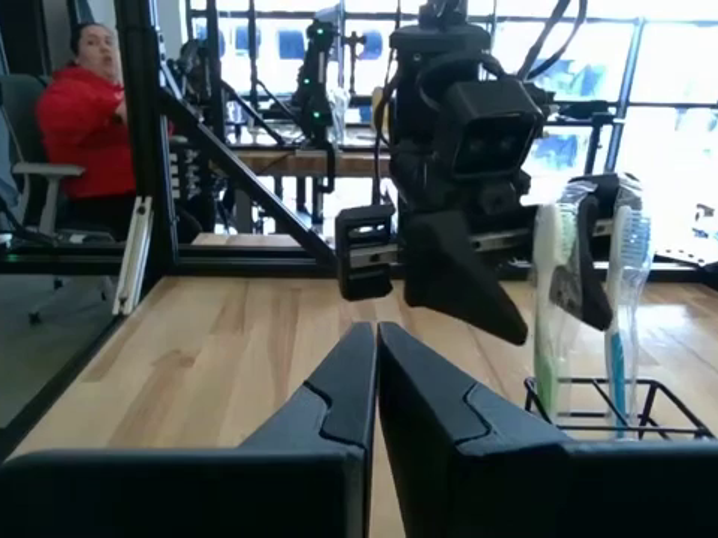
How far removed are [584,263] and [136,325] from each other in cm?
43.8

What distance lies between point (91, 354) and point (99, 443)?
132 mm

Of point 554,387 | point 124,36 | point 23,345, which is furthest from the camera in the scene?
point 23,345

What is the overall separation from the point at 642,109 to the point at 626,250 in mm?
4546

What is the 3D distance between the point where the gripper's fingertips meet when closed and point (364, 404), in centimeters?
4.1

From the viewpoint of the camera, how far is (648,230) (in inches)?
9.75

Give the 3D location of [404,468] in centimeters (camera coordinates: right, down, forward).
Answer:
(0.8, 3.5, 8.5)

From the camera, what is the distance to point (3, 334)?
2018 millimetres

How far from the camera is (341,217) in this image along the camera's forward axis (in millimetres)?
266

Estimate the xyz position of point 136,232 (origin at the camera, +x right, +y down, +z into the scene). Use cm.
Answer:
(-26.6, -4.4, 57.0)

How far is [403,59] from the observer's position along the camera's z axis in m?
0.31

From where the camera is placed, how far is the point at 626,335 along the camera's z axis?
9.68 inches

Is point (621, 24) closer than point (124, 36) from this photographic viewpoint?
No

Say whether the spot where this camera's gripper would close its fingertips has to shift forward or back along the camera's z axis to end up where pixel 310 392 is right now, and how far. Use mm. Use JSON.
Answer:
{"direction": "back", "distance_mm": 37}

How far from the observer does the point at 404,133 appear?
1.109 feet

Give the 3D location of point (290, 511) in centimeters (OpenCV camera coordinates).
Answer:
(-0.5, 1.8, 3.5)

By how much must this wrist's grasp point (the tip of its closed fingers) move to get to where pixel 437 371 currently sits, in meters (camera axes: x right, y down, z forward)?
(0.007, -0.001, -0.029)

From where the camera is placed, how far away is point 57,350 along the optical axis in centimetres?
190.9

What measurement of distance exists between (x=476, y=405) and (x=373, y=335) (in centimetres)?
3.1

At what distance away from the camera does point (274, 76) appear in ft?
10.55

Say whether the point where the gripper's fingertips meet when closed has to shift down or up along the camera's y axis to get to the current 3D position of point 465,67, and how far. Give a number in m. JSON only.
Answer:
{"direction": "up", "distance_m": 0.143}

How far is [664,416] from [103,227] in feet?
6.88

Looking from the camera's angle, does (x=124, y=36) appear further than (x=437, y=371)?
Yes

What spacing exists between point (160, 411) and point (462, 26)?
355 millimetres

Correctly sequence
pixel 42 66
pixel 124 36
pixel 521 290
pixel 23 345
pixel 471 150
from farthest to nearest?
pixel 42 66 → pixel 23 345 → pixel 521 290 → pixel 124 36 → pixel 471 150

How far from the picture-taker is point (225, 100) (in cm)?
179.2

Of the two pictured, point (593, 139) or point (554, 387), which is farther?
point (593, 139)
